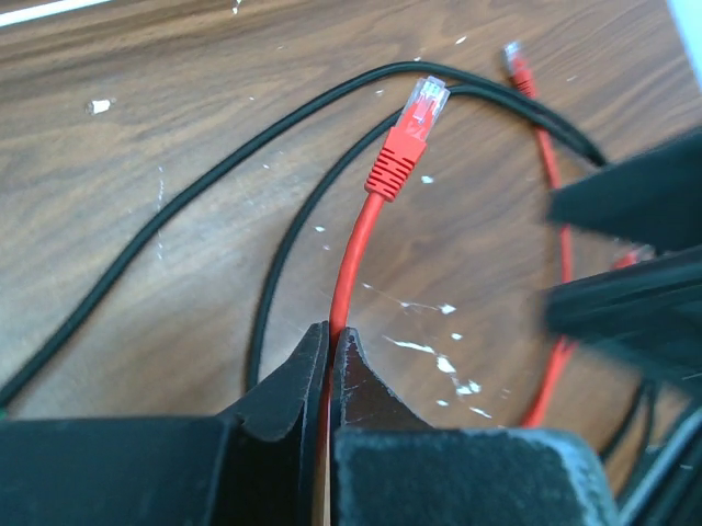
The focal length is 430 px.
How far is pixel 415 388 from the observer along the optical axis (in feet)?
0.843

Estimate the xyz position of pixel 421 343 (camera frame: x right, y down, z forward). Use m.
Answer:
(0.039, 0.047, 0.262)

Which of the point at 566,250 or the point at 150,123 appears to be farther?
the point at 566,250

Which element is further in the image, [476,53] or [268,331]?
[476,53]

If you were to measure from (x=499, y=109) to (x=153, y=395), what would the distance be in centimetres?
28.7

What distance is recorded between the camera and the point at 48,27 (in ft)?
0.629

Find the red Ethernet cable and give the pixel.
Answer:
(353, 258)

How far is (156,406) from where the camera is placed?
7.74 inches

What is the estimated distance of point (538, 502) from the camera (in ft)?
0.099

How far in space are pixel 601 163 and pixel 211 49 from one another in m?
0.290

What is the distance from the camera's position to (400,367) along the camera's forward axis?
25.4cm

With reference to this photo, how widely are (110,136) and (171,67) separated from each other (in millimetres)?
48

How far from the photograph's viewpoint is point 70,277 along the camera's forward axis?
18.7 cm

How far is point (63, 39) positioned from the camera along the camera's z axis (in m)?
0.194

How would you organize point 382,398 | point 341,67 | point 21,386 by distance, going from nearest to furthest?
point 382,398
point 21,386
point 341,67

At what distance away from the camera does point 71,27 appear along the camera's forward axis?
196 millimetres

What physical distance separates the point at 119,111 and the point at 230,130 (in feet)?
0.171

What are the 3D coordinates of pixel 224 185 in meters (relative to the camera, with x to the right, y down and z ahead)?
(-0.069, -0.041, 0.219)
